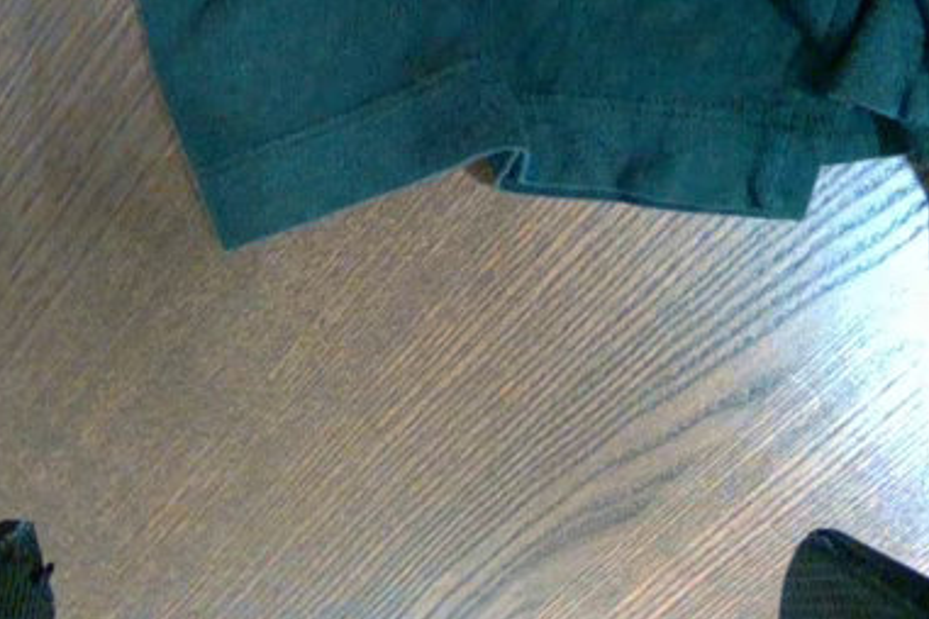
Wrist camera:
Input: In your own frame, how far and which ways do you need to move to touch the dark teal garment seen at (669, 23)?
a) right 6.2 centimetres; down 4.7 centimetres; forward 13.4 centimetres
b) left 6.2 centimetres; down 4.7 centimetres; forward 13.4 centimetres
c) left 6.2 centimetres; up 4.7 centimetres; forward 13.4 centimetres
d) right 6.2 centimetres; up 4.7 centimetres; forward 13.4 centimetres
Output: d
